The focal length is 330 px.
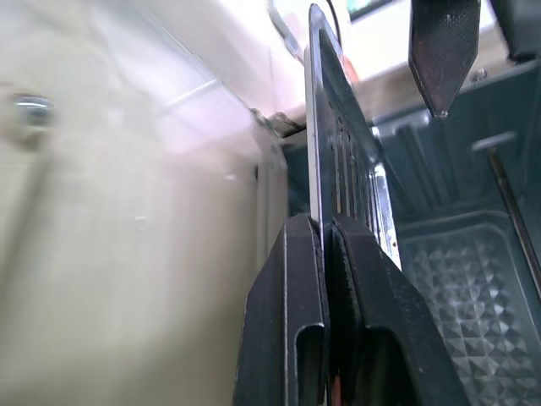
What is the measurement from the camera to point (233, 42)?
0.33 metres

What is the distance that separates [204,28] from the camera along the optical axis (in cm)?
28.5

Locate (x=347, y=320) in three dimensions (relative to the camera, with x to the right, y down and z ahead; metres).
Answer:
(0.015, 0.022, 0.062)

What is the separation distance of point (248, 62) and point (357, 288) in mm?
330

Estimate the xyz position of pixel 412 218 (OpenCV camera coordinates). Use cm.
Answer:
(13.2, 1.4, 30.0)

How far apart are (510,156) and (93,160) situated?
256mm

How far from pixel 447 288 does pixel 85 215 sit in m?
0.28

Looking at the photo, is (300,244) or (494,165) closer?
(300,244)

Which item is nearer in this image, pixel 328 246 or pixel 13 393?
pixel 328 246

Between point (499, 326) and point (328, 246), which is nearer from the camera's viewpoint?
point (328, 246)

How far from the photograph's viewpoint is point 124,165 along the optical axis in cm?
17.4

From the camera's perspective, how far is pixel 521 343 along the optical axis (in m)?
0.24

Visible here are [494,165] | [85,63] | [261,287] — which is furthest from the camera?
[494,165]

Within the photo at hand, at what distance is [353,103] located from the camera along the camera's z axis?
172mm

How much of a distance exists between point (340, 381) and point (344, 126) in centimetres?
12.0

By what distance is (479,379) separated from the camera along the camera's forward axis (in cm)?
24.8

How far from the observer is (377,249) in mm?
72

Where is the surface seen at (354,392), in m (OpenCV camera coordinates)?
(0.016, 0.035, 0.062)

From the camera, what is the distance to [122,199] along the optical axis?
167 mm

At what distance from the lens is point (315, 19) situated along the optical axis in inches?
5.06

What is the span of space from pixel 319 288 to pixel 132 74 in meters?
0.18

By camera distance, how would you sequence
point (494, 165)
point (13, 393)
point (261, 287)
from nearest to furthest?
point (261, 287)
point (13, 393)
point (494, 165)
